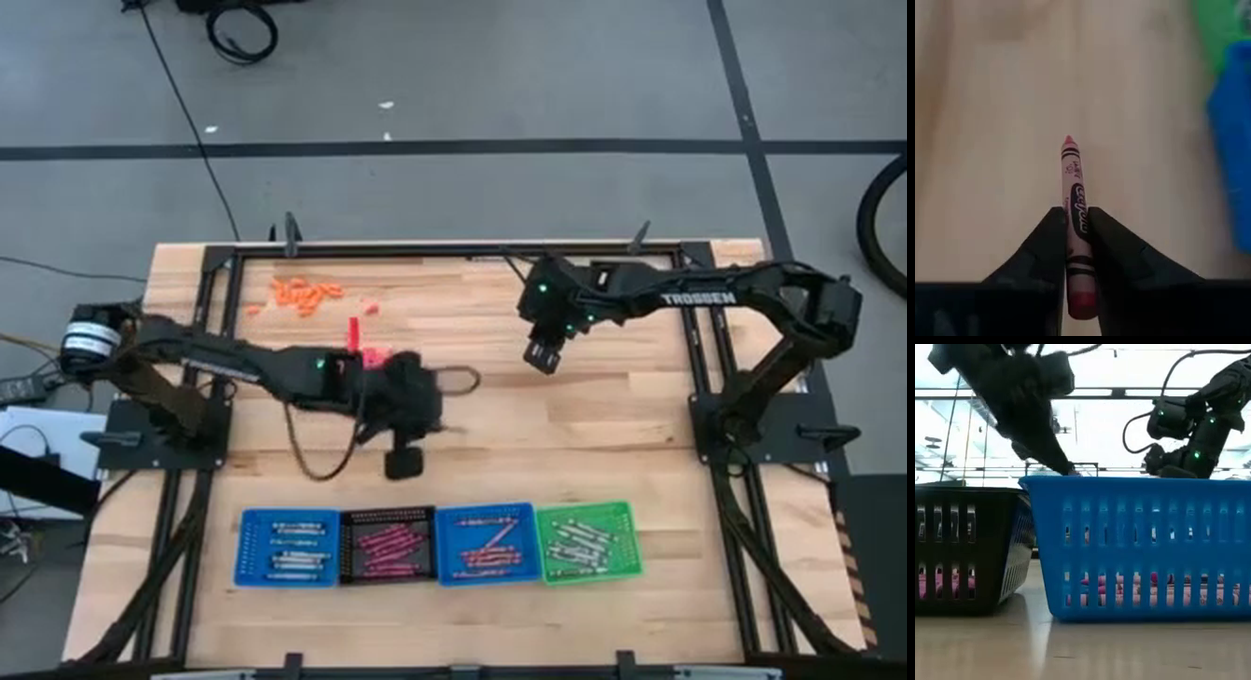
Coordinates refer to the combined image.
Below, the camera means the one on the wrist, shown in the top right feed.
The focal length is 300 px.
The picture puts the spot at 1014,123 at a depth of 0.24 meters.
Measured from the camera, the spot at 1208,176 is 0.25 meters away.
The distance from the camera to the red crayon at 1073,191 comes out to 0.11 meters.
From the viewpoint of this photo, the spot at 973,229 is 0.21 meters away.
Measured from the camera, the spot at 1026,135 is 0.24 meters away.
The camera is separated from the spot at 1223,205 by 0.24 meters.
The range from the camera to the spot at 943,104 is 0.24 meters.
Relative to the camera, the spot at 1119,77 sits at a depth of 0.27 meters.
